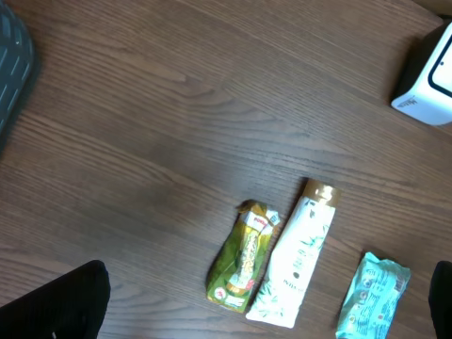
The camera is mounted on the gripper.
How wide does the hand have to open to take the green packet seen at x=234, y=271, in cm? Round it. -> 6
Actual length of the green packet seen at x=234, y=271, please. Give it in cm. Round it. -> 14
